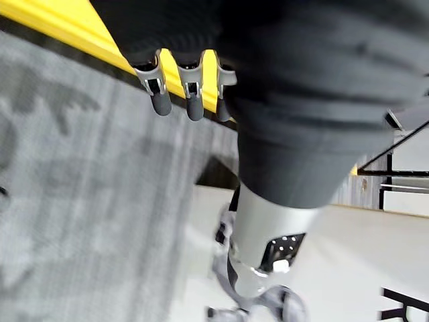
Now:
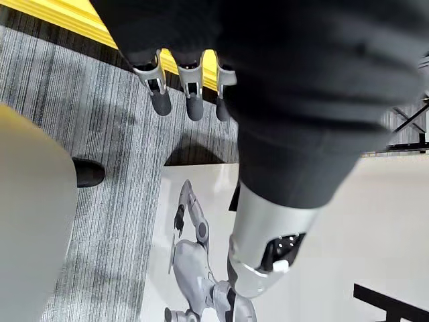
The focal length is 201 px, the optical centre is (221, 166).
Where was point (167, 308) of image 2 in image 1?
[207, 307]
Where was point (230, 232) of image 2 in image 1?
hidden
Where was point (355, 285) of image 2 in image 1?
[384, 289]
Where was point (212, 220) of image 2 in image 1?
hidden
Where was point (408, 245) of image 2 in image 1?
[418, 265]
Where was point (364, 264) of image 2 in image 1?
[389, 276]
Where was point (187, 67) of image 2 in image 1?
on the gripper
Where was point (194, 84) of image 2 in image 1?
on the gripper
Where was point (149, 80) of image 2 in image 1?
on the gripper
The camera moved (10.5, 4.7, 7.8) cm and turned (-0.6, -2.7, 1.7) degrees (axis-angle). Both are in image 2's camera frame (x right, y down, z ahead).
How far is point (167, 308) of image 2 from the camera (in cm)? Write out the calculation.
In image 1: (207, 307)
Lens distortion: small
Corrected for the turn = (207, 307) rotated by (0.6, 2.7, -1.7) degrees = (221, 304)
Shift in x = 221 - 167 = 54 px
Pixels from centre = 221 - 221 = 0 px
Depth = (focal length * move right - pixels from centre * move ahead) / shift = (201 * 10.5 - 0 * 7.8) / 54 = (2110.5 - 0) / 54 = 2110.5 / 54 = 39.1 cm
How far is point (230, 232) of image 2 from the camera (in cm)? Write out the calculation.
In image 1: hidden, so can't triangulate
Estimated depth ~ 27.5 cm
